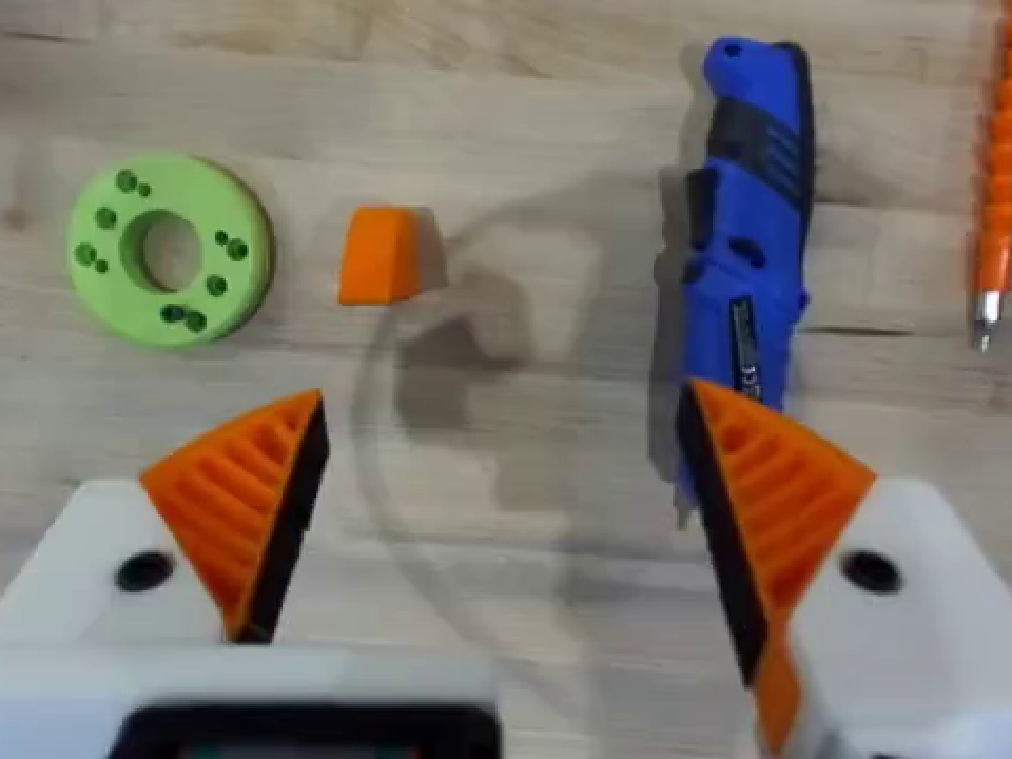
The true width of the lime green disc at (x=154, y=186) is 9 cm.
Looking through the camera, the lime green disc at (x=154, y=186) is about 34 cm away.
